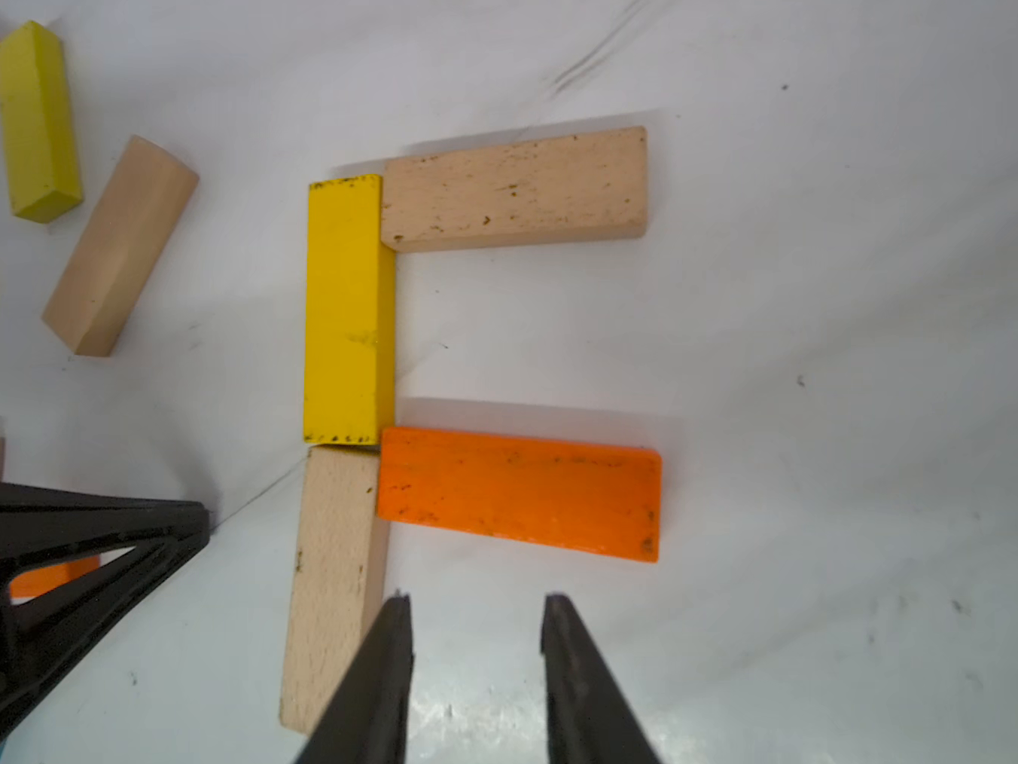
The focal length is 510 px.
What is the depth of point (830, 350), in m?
0.146
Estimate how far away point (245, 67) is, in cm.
21.6
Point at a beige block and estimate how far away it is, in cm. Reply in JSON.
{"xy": [557, 189], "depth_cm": 15.8}
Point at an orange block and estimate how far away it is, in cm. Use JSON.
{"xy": [537, 490], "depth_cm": 15.3}
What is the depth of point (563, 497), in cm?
15.1
